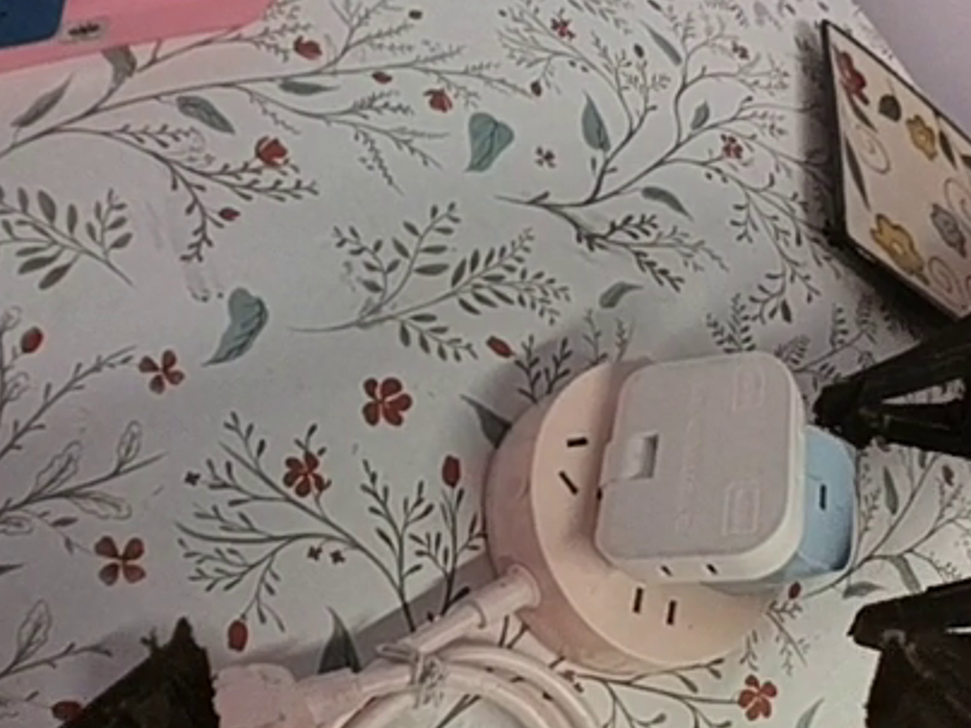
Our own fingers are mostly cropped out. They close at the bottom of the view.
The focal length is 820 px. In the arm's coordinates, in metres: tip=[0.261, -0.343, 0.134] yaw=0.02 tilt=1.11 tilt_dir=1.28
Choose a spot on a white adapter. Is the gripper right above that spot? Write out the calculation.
White adapter: at (705, 452)
Spot straight below the gripper: (306, 714)
Error right in the image ≈ 0.087 m
Error up in the image ≈ 0.071 m
Image right, in the arm's axes = (cos(yaw), sin(yaw)) = (cos(0.02), sin(0.02)) = (1.000, 0.020)
Image up, in the arm's axes = (-sin(yaw), cos(yaw)) = (-0.020, 1.000)
Move = error right × image right + error up × image up = 0.087 × (1.000, 0.020) + 0.071 × (-0.020, 1.000) = (0.086, 0.073) m
New position = tip + move = (0.261, -0.343) + (0.086, 0.073) = (0.347, -0.270) m
Length of the move = √(0.086² + 0.073²) = 0.113 m
Lined up (within 0.02 m)? 0.113 ≥ 0.02, so no
